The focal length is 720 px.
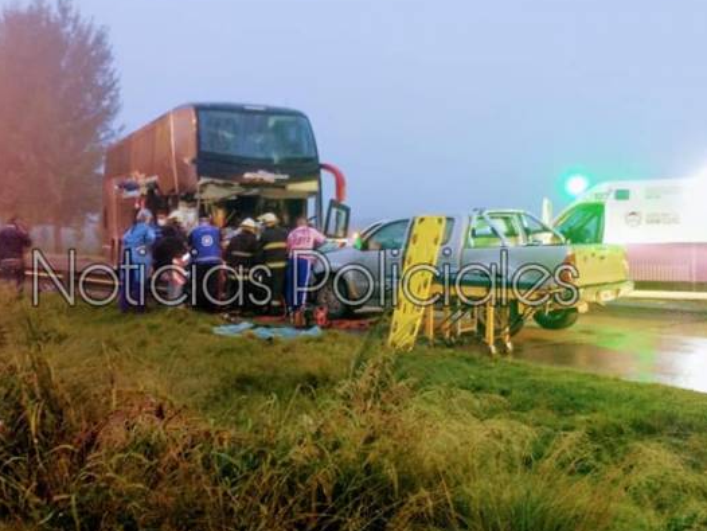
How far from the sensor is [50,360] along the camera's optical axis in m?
4.65

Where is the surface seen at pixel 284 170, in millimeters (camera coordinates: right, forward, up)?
(-1416, 14509, 1952)

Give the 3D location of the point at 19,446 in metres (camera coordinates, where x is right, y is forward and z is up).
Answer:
(-1.91, 4.08, -1.04)

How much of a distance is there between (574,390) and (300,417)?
2.97 metres

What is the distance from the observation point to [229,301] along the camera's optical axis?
11664mm

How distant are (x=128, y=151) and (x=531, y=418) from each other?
15.8m

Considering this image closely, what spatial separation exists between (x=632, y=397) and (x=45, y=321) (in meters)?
6.21

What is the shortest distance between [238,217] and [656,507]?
11390 millimetres

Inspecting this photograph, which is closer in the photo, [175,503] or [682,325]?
[175,503]

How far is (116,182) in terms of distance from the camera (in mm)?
20132

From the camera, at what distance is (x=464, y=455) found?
148 inches

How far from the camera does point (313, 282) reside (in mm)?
11333

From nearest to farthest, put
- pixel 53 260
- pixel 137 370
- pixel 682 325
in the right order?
1. pixel 137 370
2. pixel 682 325
3. pixel 53 260

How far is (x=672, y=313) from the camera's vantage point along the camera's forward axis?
1303 centimetres

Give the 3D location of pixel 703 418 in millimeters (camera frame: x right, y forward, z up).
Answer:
(2608, 5511, -1138)

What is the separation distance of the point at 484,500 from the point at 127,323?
7.86 m

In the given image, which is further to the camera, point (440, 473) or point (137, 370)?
point (137, 370)

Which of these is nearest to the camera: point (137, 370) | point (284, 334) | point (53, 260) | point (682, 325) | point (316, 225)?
point (137, 370)

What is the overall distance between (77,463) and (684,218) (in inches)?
467

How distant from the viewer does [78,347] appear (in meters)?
6.64

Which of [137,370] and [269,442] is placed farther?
[137,370]

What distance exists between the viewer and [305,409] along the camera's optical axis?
4989mm

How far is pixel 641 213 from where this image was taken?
43.9ft
